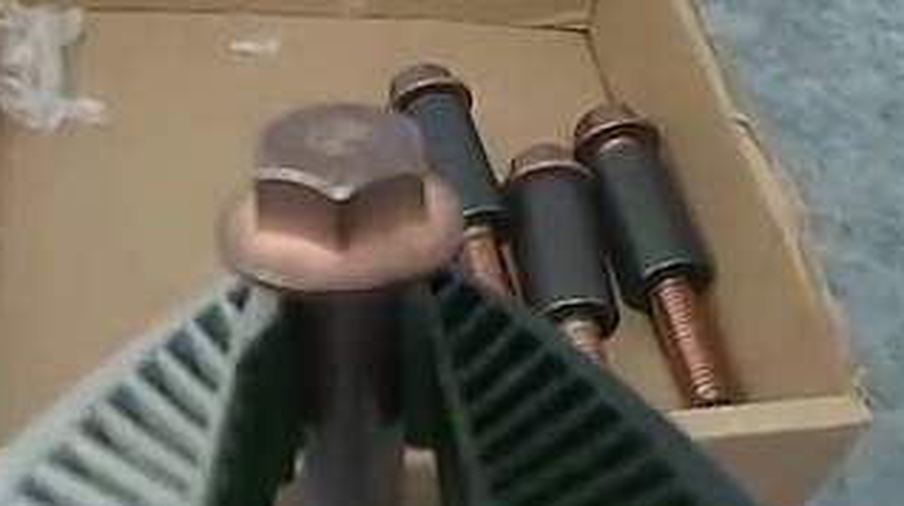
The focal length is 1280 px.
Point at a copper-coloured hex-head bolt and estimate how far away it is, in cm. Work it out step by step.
Location: (655, 248)
Endpoints: (614, 275), (701, 238)
Span in the image = sqrt((701 - 614)**2 + (275 - 238)**2) = 95 px
True span ~ 2.0 cm
Distance = focal length * true span / span in the image = 1280 * 2.0 / 95 = 26.9 cm
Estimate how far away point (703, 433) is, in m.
0.204
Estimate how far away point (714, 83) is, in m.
0.274
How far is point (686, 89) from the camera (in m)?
0.283
